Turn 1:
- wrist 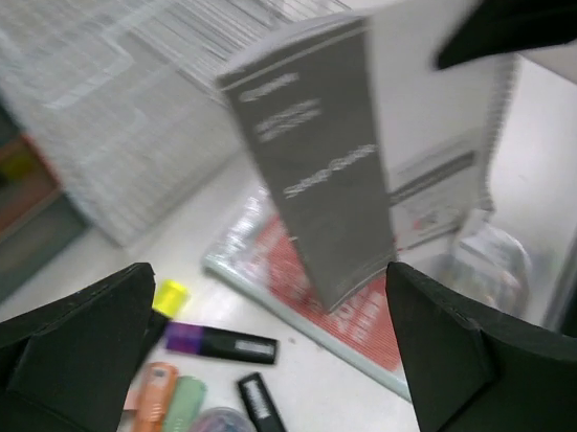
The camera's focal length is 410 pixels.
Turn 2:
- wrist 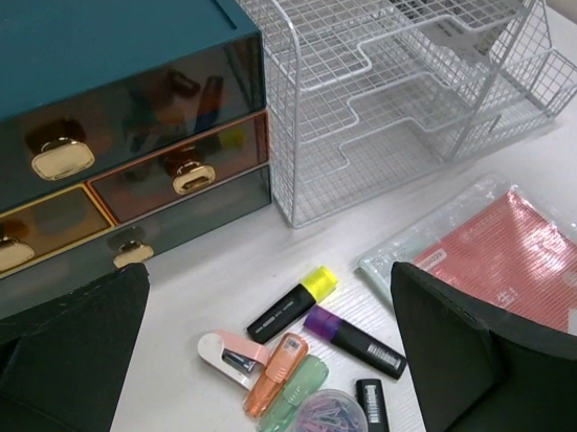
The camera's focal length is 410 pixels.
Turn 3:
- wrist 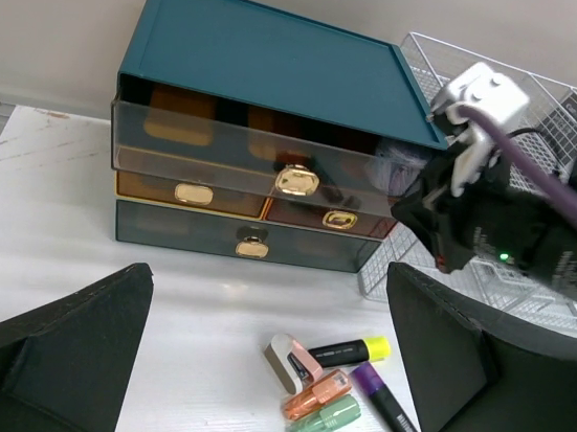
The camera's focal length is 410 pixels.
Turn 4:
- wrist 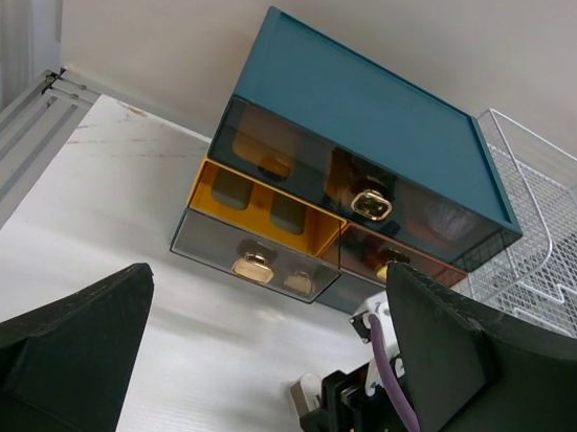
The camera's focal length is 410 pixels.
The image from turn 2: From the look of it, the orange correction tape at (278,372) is 38.0 centimetres from the camera.
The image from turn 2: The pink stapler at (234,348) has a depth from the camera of 38.2 centimetres.
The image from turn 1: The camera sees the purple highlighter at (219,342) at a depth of 37.3 centimetres.
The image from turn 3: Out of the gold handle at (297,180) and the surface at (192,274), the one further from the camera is the surface at (192,274).
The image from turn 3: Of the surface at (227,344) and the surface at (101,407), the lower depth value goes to the surface at (101,407).
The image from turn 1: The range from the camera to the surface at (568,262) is 47.0 centimetres.
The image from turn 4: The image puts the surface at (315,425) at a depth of 38.6 centimetres.
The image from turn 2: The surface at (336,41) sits 64.6 centimetres from the camera.
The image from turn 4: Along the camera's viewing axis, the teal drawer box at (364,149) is 39.1 centimetres out.
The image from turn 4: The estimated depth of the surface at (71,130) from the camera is 56.3 centimetres.
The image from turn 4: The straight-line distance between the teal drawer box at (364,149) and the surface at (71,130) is 41.5 centimetres.
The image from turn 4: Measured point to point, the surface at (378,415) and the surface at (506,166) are 39.3 centimetres apart.
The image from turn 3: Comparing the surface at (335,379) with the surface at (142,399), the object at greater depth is the surface at (335,379).
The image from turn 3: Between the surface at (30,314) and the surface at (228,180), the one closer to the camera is the surface at (30,314).
